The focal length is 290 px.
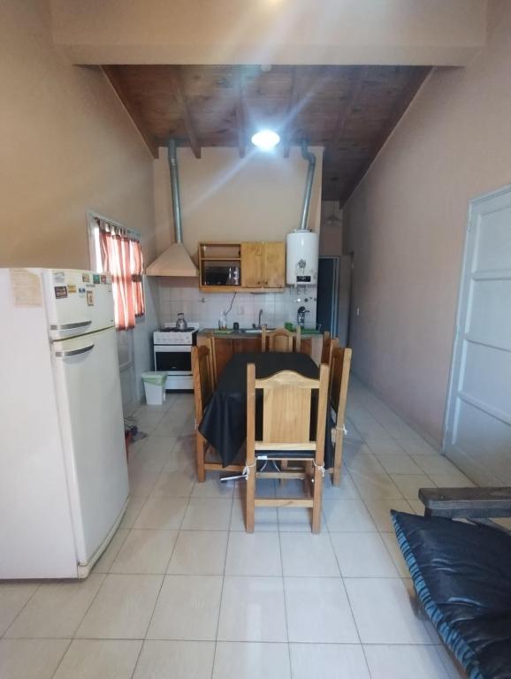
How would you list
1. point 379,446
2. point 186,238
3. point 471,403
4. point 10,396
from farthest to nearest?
point 186,238 → point 379,446 → point 471,403 → point 10,396

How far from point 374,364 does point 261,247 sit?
2168 mm

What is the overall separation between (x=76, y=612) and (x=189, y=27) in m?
3.44

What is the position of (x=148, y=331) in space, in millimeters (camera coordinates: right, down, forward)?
(-1379, -109, 3803)

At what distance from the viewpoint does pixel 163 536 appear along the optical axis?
5.57ft

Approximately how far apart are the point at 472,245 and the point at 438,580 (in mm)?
2144

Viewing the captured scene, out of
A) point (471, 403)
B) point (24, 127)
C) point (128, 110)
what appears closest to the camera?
point (24, 127)

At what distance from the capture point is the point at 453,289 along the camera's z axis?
2.37 m

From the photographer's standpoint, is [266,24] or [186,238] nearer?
[266,24]

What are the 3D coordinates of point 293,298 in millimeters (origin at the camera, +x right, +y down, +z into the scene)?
(536, -586, 4191)

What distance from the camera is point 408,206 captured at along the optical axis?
3045 millimetres

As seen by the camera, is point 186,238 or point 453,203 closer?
point 453,203

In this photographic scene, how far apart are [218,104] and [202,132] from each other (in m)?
0.49

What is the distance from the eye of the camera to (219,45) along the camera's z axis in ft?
6.72

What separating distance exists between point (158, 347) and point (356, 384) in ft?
9.35

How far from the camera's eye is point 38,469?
1321mm

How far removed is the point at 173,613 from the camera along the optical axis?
1300 millimetres

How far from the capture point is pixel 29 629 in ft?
4.09

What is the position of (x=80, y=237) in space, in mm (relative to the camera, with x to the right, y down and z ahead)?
(-1374, -800, 2301)

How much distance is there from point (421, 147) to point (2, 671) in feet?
14.2

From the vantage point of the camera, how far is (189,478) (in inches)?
87.0

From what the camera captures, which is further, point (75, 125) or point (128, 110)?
point (128, 110)

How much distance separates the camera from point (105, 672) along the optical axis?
1105 mm
